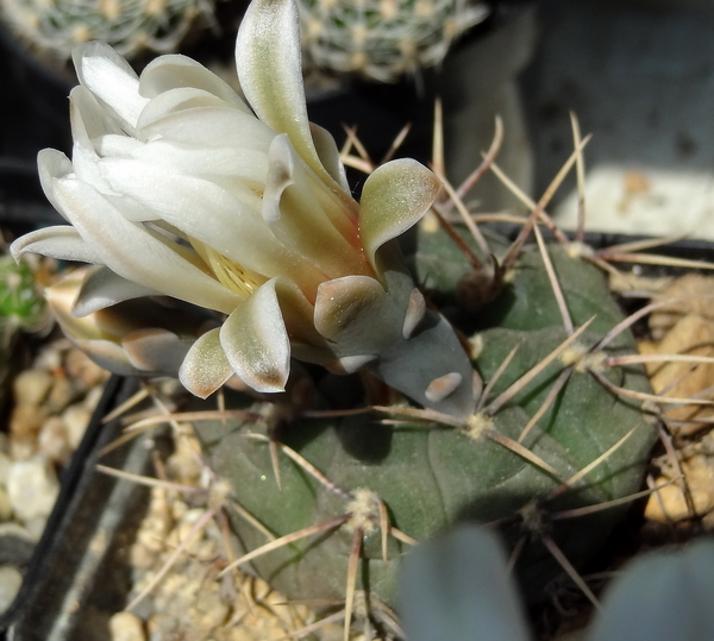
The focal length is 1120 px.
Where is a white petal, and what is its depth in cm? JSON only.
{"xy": [210, 218], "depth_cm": 11.5}
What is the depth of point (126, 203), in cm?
11.6
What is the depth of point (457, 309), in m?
0.166
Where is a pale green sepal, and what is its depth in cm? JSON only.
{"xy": [258, 340], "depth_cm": 11.4}
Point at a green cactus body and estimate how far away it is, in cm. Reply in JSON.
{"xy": [451, 453], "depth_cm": 14.7}
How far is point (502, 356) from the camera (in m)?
0.155
